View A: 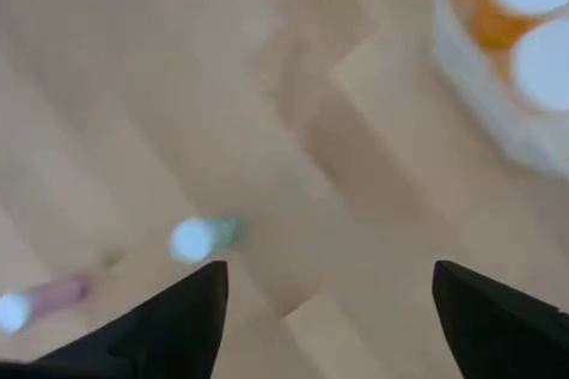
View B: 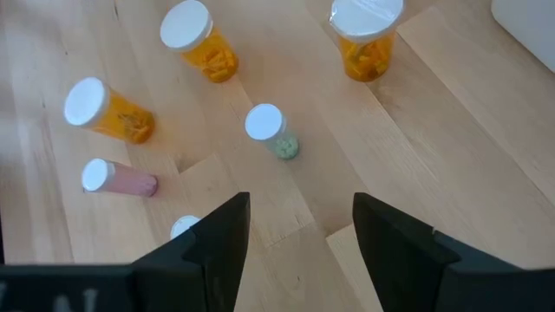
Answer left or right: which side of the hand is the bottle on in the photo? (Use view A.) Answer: right
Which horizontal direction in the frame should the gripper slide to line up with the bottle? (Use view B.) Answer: left
